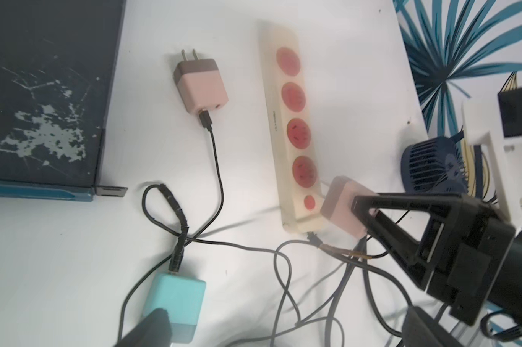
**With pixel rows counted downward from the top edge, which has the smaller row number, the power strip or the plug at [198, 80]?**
The plug.

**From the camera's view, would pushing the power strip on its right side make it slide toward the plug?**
Yes.

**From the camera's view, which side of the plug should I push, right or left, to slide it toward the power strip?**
Left.

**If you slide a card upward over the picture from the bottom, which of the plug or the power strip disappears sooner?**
The power strip.

